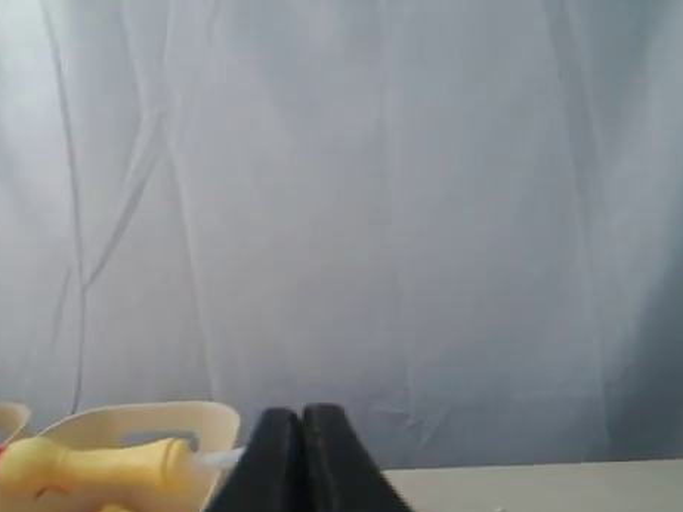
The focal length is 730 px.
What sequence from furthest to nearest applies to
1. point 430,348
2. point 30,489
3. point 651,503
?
point 430,348
point 651,503
point 30,489

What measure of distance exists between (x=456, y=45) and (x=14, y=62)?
0.49m

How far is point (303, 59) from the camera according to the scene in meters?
0.78

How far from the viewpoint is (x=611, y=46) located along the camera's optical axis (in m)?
0.76

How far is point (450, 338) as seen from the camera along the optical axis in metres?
0.86

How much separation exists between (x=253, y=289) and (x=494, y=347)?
291mm

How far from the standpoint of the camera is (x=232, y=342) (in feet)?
2.93

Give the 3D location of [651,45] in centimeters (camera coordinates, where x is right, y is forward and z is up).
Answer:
(30.6, 75.4, 20.9)

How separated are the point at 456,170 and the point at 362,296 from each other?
180 millimetres

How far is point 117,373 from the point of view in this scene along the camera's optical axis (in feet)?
3.02

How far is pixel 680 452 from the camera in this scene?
0.88 metres

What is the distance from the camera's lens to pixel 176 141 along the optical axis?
32.35 inches

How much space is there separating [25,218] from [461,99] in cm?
53.0

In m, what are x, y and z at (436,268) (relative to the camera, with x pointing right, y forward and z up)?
(0.108, 0.839, -0.014)

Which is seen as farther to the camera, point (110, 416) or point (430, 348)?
point (430, 348)

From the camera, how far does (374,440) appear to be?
0.91 metres

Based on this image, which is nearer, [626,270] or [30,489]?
[30,489]

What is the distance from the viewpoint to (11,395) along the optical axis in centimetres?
95.2

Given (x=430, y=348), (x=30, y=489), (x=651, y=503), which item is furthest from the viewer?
(x=430, y=348)

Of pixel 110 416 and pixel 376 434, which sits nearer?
pixel 110 416

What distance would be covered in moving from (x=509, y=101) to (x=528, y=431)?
390mm

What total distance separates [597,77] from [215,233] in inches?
17.50

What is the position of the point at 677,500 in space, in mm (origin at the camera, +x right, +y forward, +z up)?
(315, 711, -231)
